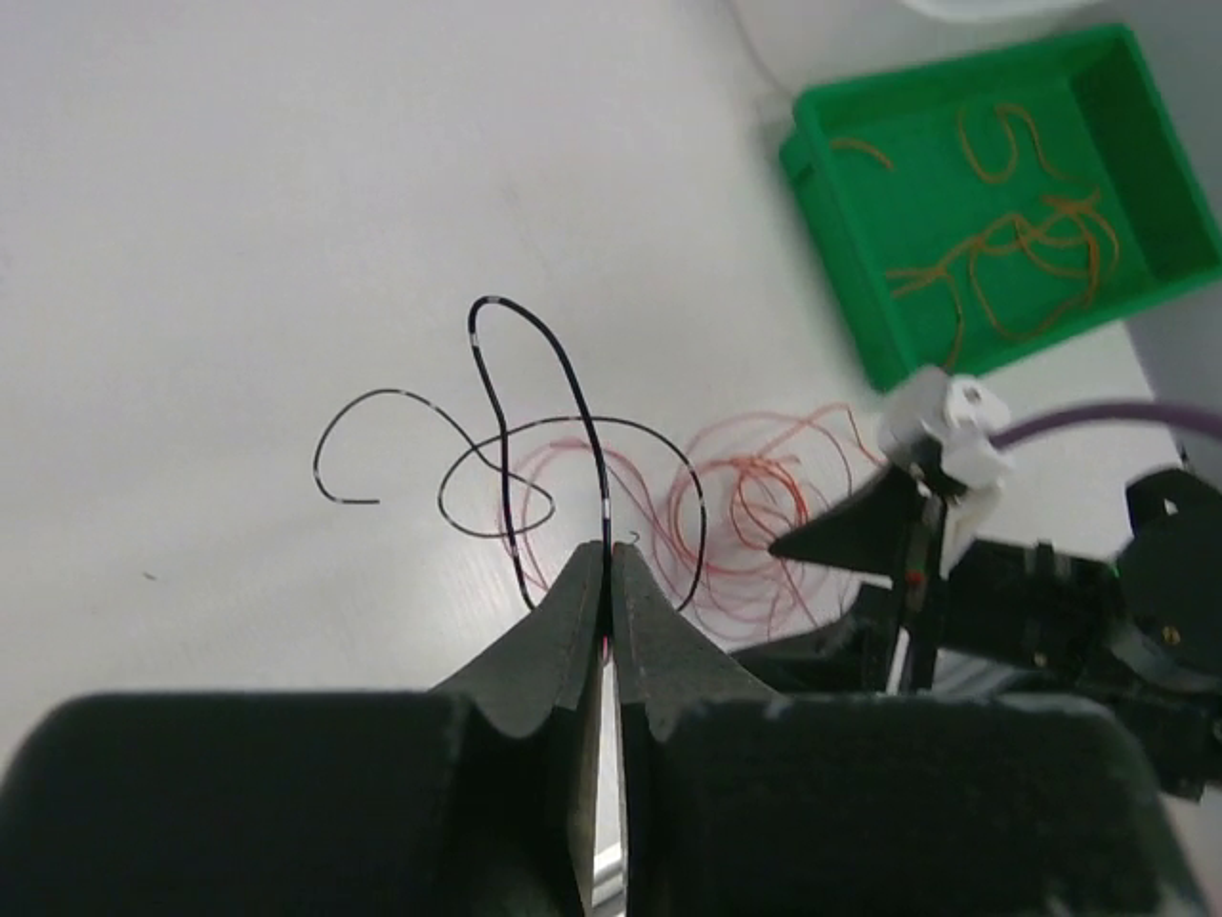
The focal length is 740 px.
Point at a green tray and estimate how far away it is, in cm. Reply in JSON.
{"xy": [1089, 94], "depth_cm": 68.3}
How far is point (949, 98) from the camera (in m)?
0.634
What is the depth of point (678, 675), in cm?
8.1
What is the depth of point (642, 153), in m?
0.566
